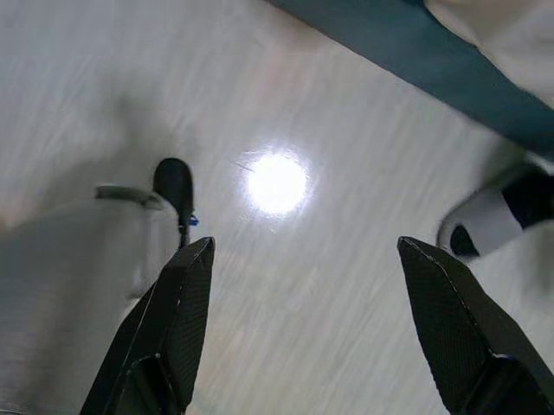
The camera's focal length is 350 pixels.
Say the depth of point (234, 233). I need it in centimeters. Number only.
Answer: 62.1
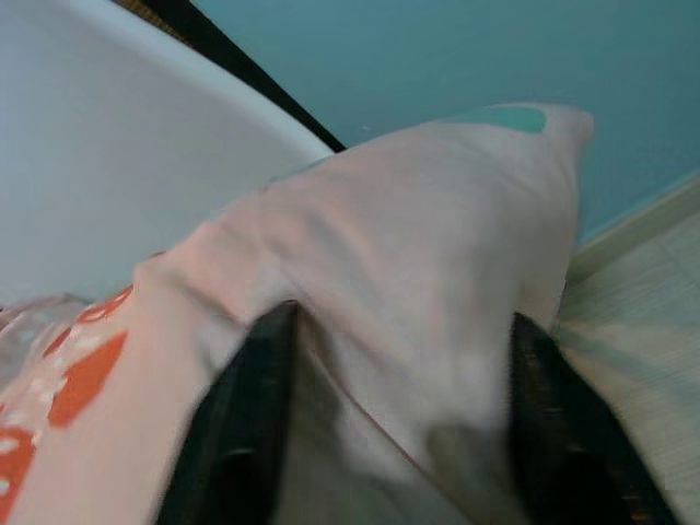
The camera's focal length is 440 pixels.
Say the depth of point (372, 266). I need it in centimeters. Number only.
Answer: 10.4
